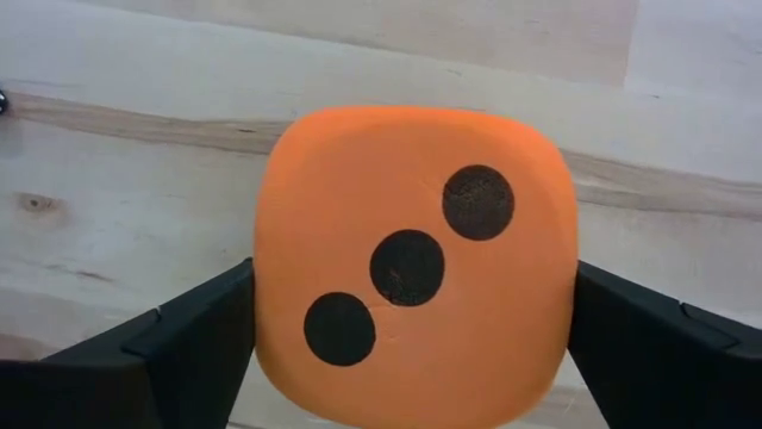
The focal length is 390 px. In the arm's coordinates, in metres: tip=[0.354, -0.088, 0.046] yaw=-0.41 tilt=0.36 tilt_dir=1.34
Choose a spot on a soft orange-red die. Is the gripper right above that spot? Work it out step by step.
Soft orange-red die: at (410, 262)
Spot straight below the gripper: (417, 278)
Offset right in the image ≈ -0.003 m
Offset up in the image ≈ 0.006 m
Image right, in the arm's axes = (cos(yaw), sin(yaw)) = (cos(-0.41), sin(-0.41)) = (0.917, -0.399)
Image up, in the arm's axes = (-sin(yaw), cos(yaw)) = (0.399, 0.917)
Move = offset right × image right + offset up × image up = -0.003 × (0.917, -0.399) + 0.006 × (0.399, 0.917) = (0.000, 0.007) m
Goal = tip + move = (0.354, -0.088) + (0.000, 0.007) = (0.354, -0.081) m
Length of the move = √(0.000² + 0.007²) = 0.007 m
Lined up (within 0.02 m)? 0.007 < 0.02, so yes
